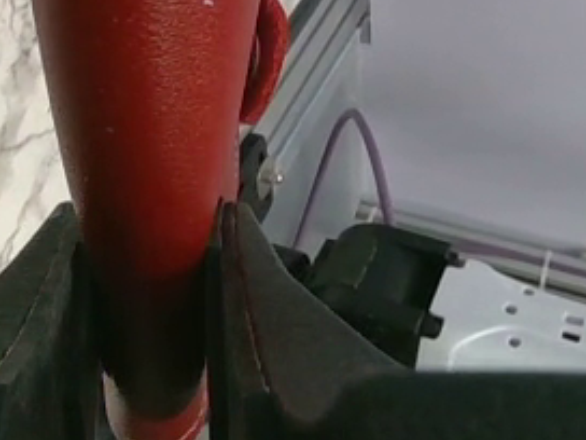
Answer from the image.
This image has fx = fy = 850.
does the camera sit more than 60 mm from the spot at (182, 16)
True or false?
true
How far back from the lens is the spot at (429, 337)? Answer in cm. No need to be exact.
43 cm
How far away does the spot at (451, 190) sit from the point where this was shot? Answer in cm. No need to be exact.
82 cm
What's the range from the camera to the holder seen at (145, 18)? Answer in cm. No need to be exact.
9 cm
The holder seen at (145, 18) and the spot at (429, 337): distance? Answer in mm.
363 mm
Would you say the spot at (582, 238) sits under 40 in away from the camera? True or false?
true
